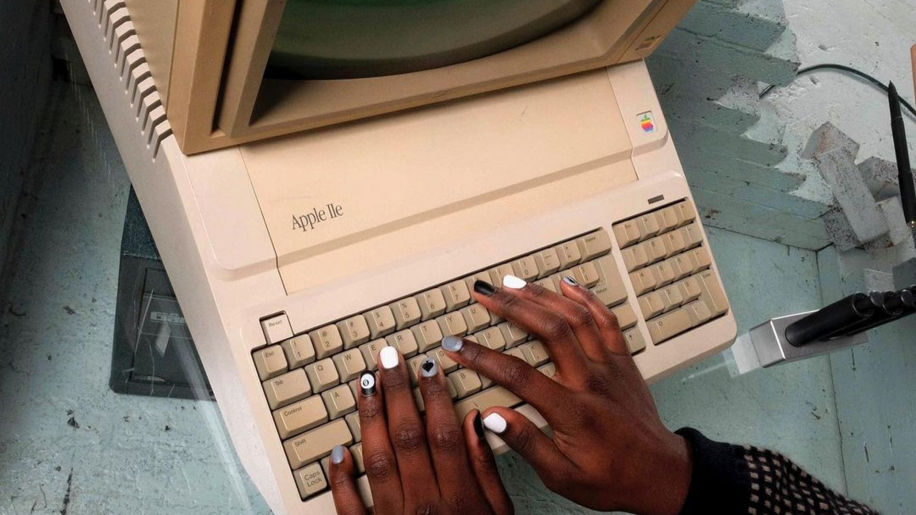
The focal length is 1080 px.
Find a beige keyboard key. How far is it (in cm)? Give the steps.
Location: (316, 443)
Edges: (286, 456), (349, 428)
Span in pixels = √((349 - 286)² + (456 - 428)²) = 69 px
Actual span ≈ 4.6 cm
Depth = focal length · actual span / span in pixels = 1080 · 4.6 / 69 = 72.0 cm
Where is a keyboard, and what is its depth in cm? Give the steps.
Location: (453, 310)
Edges: (270, 405), (706, 251)
Span in pixels = √((706 - 270)² + (405 - 251)²) = 462 px
Actual span ≈ 33.5 cm
Depth = focal length · actual span / span in pixels = 1080 · 33.5 / 462 = 78.3 cm
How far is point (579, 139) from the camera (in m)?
0.86
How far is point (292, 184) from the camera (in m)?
0.76
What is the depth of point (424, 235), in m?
0.80
